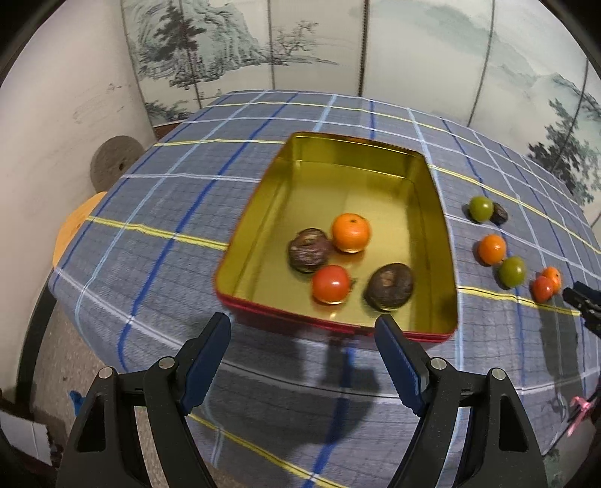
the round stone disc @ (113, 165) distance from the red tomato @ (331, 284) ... 160.6 centimeters
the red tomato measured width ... 3.1 centimeters
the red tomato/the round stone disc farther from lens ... the round stone disc
